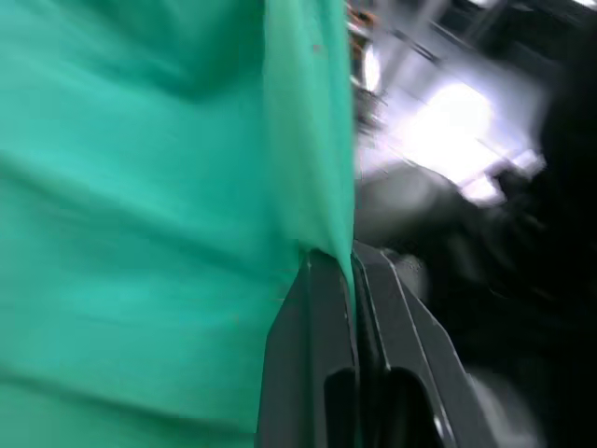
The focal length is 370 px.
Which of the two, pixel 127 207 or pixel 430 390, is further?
pixel 127 207

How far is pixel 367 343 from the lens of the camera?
6.4cm

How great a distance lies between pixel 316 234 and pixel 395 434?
40 mm

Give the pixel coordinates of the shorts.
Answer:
[187, 187]

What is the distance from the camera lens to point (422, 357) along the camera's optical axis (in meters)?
0.061

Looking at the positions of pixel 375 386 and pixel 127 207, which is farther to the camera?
pixel 127 207

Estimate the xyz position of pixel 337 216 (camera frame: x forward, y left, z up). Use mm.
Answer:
(79, -9, 2)

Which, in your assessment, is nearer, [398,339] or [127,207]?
[398,339]

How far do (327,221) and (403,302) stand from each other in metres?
0.023

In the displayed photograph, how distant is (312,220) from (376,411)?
39 millimetres

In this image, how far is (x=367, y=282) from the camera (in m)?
0.072

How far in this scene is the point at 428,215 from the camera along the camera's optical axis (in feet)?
1.211

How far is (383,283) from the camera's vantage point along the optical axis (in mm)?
71

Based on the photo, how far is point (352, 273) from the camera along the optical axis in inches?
2.99

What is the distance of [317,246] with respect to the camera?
8.1 cm

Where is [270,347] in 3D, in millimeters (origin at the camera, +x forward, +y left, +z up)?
(64, 4, -21)

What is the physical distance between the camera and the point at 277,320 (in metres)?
0.069

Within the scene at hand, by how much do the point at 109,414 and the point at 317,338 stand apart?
2.34 inches
